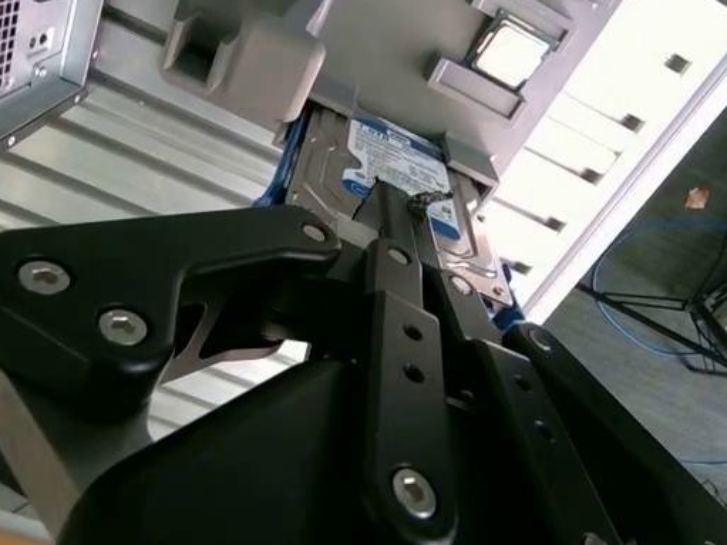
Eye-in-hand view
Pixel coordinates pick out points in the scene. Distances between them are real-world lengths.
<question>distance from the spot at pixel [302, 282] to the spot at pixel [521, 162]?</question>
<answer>~28.3cm</answer>
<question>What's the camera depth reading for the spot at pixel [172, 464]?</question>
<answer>Depth: 6.1cm.</answer>
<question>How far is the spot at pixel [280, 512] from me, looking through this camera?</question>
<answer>Roughly 6.1cm.</answer>
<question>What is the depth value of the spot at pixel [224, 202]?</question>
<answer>Looks like 37.9cm.</answer>
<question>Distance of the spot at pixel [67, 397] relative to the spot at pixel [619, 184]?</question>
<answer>Best guess: 36.7cm.</answer>
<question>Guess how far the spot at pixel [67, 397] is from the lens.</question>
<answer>6.8cm from the camera.</answer>
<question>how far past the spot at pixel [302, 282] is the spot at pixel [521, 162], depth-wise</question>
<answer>Estimated 24.9cm.</answer>
